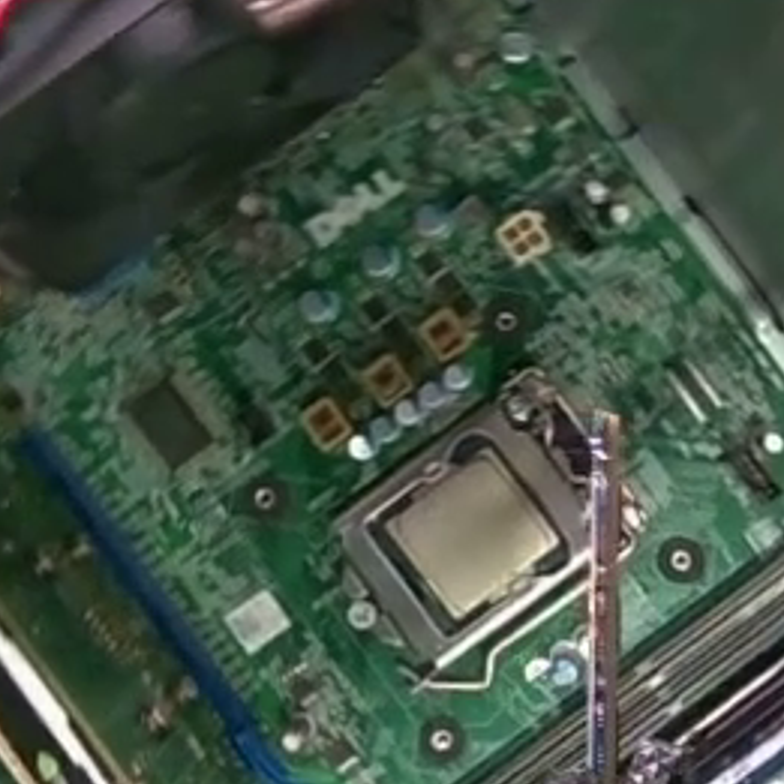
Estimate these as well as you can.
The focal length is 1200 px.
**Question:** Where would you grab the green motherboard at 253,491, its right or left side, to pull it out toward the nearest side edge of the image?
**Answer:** left

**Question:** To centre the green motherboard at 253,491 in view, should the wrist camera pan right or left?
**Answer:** left

